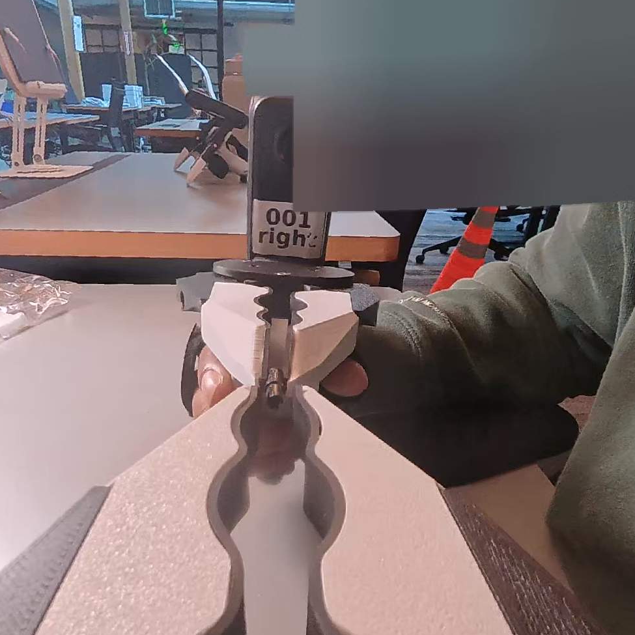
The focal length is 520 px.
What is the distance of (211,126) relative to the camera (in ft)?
4.263

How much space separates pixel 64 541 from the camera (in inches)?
2.95

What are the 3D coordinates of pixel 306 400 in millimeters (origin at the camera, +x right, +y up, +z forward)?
(-3, -21, 123)

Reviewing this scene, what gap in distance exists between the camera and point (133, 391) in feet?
1.415

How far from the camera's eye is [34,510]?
28.5cm

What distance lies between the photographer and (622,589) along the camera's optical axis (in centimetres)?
22.9

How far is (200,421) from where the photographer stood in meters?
0.111

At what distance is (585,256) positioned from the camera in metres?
0.381

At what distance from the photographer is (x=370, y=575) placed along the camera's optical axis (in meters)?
0.072

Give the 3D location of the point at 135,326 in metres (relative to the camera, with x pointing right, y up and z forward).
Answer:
(-0.199, -0.016, 0.567)

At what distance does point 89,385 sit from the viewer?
1.435 feet

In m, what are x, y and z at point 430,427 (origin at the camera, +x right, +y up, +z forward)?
(0.077, -0.080, 0.365)
